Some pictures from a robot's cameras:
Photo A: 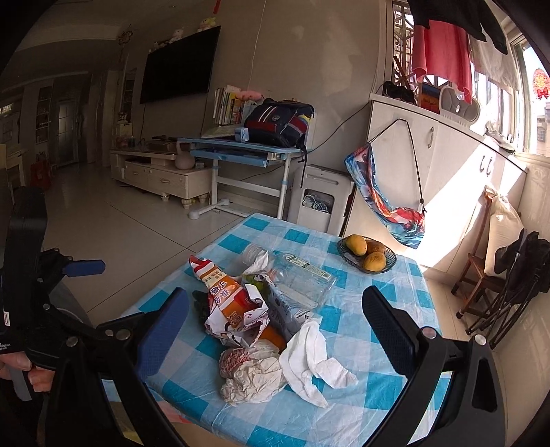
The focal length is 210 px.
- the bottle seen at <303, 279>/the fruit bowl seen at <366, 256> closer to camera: the bottle
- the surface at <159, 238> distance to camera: 1.181 m
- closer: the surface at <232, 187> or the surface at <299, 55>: the surface at <299, 55>
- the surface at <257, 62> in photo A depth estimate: 1.265 m
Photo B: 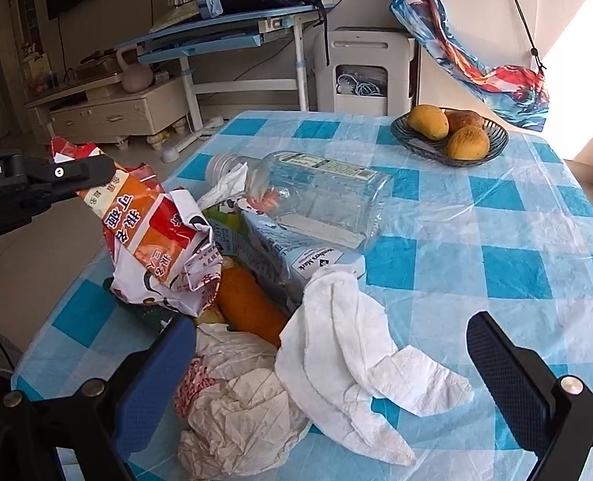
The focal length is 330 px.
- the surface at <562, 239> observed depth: 0.221 m
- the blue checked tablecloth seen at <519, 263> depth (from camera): 0.213 m
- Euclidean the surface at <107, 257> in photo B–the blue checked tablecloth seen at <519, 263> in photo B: 0.355 m
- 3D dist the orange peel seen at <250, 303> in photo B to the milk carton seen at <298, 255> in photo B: 0.051 m
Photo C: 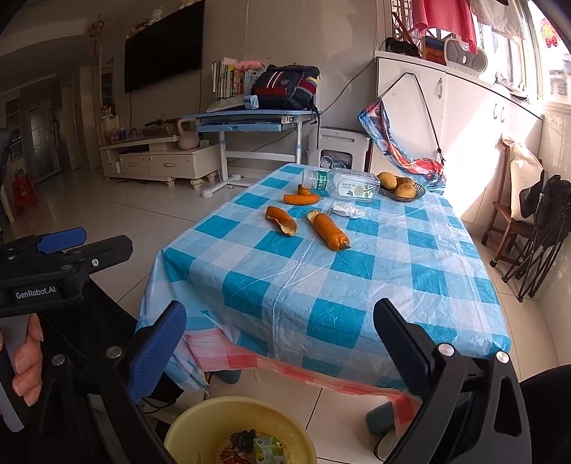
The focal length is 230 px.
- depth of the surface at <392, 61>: 0.897 m
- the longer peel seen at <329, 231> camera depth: 0.328 m
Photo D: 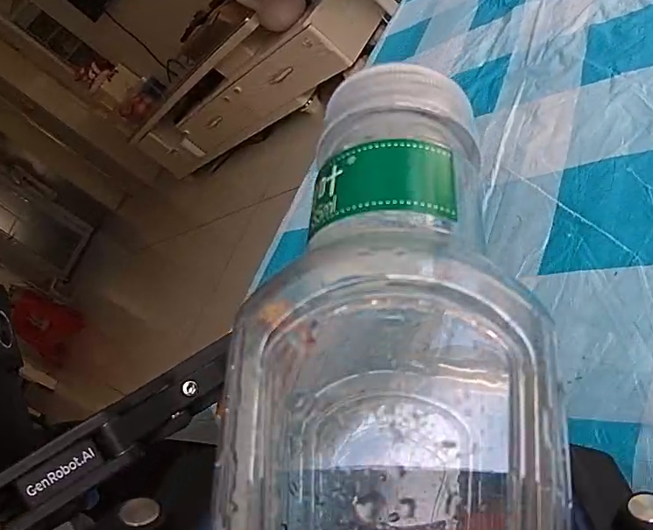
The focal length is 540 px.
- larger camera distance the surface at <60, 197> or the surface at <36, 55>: the surface at <60, 197>
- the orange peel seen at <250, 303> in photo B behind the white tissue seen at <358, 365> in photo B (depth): 0.040 m
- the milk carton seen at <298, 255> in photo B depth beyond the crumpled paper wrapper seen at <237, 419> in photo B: 0.045 m
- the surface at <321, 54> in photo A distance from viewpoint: 1.074 m
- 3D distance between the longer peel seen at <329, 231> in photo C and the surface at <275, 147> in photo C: 1.422 m
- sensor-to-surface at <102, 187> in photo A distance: 1.904 m
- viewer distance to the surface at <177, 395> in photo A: 0.155 m
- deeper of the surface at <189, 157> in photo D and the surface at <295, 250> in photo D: the surface at <189, 157> in photo D
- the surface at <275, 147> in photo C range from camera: 1.604 m
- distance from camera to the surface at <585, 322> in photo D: 0.167 m
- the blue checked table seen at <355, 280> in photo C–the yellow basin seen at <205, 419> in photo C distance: 0.328 m
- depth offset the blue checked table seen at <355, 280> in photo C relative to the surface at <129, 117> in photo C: -1.788 m
